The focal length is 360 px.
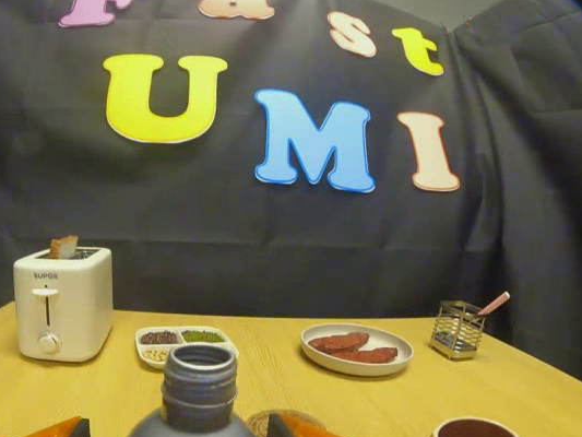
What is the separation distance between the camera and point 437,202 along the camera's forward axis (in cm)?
103.1

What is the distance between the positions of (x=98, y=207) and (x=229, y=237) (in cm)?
31.1

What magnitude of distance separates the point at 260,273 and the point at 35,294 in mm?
538

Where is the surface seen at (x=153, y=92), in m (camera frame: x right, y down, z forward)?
(-0.307, -0.372, 0.792)

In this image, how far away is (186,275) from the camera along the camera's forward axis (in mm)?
767

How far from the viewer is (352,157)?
95.6 centimetres

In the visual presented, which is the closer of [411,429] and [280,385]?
[411,429]

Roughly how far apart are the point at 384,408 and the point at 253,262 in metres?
0.516

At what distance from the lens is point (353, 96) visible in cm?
98.8

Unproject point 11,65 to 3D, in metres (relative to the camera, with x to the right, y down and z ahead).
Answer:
(-0.658, -0.522, 0.649)

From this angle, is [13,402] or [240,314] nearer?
[13,402]

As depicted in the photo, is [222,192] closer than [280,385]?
No

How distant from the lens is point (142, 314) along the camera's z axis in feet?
2.135

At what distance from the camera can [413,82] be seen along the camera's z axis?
42.62 inches

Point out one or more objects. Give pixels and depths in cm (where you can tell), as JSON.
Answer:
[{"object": "plate", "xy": [355, 349], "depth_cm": 55.6}, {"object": "round woven coaster", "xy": [259, 422]}, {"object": "wire holder", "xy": [458, 329]}, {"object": "white toaster", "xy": [63, 302], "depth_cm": 37.1}]

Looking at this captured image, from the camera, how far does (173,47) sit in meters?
0.826

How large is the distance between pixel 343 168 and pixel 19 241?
2.731ft

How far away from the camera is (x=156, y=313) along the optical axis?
0.736m
